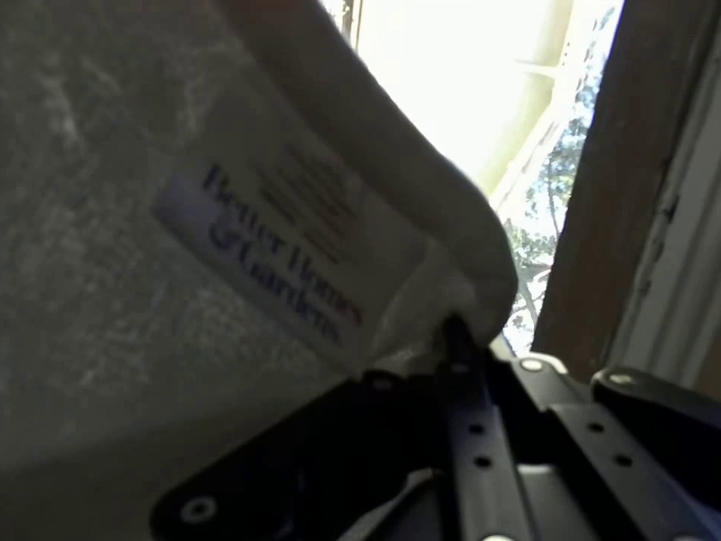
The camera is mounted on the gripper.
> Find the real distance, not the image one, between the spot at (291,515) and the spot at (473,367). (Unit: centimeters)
~5.7 centimeters
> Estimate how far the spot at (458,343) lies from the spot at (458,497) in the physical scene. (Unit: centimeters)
Just about 6.6 centimeters.
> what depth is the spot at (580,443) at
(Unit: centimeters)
The depth is 9.2 centimeters.
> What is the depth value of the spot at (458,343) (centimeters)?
Roughly 14.1 centimeters from the viewpoint.
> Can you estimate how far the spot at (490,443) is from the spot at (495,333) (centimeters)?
Roughly 6.0 centimeters.
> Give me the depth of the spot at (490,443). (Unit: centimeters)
Maybe 9.2 centimeters.
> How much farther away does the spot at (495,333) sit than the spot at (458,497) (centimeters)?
It's 7.1 centimeters deeper.
